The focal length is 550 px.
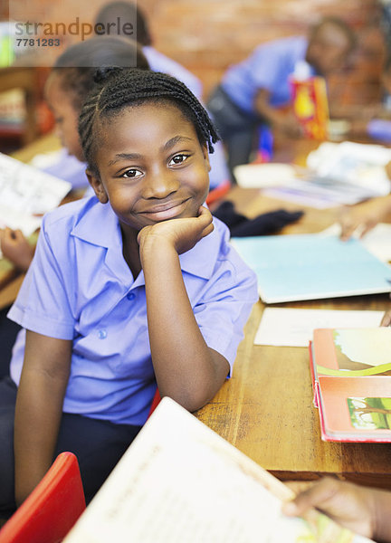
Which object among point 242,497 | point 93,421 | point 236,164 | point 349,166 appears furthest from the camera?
point 236,164

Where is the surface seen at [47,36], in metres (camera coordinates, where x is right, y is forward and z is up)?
(-0.72, 2.70, 1.15)

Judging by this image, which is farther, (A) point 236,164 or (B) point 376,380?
(A) point 236,164

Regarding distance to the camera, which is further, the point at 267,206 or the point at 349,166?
the point at 349,166

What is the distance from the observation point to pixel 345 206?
5.96 feet

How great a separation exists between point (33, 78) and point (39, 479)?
337 cm

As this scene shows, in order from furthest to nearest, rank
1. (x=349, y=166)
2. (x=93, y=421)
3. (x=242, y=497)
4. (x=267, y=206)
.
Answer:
(x=349, y=166) → (x=267, y=206) → (x=93, y=421) → (x=242, y=497)

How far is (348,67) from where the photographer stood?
450 centimetres

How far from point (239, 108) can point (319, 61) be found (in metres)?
0.60

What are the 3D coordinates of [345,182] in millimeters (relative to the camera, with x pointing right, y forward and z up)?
(560, 2064, 333)

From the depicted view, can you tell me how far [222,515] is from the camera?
22.2 inches

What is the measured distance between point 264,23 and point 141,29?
8.23ft

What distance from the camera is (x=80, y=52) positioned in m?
1.49

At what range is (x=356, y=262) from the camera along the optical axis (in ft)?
4.33

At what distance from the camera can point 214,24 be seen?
4699mm

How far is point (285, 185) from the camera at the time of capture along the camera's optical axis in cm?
205

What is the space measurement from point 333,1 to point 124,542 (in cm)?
474

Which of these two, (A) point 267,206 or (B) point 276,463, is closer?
(B) point 276,463

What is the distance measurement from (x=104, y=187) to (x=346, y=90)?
4143 mm

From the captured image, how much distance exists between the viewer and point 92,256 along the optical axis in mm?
989

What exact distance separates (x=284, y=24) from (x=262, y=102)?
1360 mm

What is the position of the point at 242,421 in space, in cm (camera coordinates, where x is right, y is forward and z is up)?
(7, 80, -22)

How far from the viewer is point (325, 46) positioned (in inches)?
135
